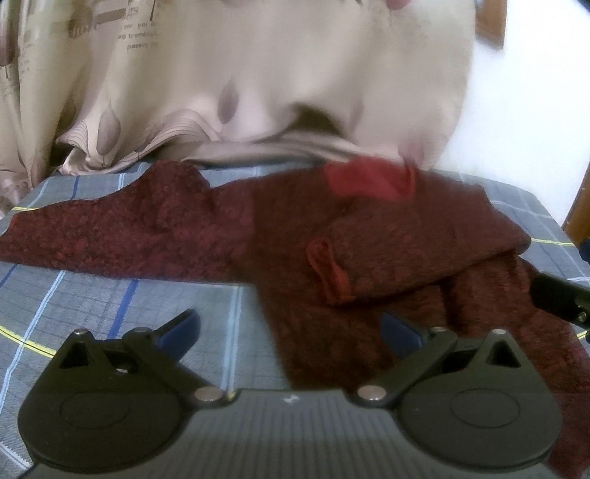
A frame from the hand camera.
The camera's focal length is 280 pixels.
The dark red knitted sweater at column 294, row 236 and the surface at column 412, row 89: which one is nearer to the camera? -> The dark red knitted sweater at column 294, row 236
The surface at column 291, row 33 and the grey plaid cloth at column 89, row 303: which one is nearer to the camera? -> The grey plaid cloth at column 89, row 303
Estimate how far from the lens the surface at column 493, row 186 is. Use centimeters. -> 51.4cm
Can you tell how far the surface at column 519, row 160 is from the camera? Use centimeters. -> 54.0cm
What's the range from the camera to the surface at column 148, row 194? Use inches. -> 11.0in
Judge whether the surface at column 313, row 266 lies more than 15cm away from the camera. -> Yes
